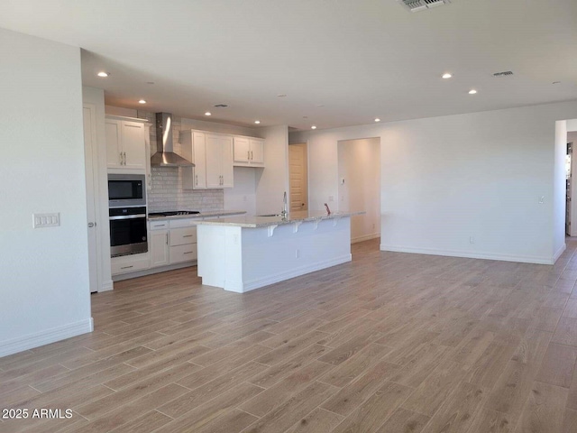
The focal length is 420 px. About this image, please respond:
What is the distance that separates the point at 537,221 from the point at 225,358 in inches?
241

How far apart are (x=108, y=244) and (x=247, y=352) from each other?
3.09 metres

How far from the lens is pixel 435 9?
10.1 feet

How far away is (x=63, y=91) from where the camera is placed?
12.4 ft

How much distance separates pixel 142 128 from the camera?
634 centimetres

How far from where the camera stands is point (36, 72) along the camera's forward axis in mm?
3584

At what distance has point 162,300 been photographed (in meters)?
5.12

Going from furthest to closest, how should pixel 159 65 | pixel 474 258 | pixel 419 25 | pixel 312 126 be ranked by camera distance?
1. pixel 312 126
2. pixel 474 258
3. pixel 159 65
4. pixel 419 25

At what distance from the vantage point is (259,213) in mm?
9359

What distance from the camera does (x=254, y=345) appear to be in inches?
142

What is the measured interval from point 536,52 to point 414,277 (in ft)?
11.0

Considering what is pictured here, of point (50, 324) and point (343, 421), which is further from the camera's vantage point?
point (50, 324)

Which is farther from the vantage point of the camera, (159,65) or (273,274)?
(273,274)

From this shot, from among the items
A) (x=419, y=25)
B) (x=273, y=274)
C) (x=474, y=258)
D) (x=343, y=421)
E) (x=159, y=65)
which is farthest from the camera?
(x=474, y=258)

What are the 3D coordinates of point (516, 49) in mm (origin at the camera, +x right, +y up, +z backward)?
(2192, 1610, -4008)

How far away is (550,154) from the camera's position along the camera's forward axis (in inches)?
271

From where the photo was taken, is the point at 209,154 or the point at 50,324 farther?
the point at 209,154

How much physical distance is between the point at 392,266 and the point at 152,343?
4.53 meters

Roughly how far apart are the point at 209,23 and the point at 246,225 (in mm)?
2532

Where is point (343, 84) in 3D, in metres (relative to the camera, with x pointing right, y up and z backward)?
(0.71, 1.69, -5.32)

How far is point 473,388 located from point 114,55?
4209 mm

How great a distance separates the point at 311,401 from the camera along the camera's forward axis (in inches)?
104

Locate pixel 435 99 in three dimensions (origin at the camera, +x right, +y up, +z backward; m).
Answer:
(2.24, 1.78, -6.36)
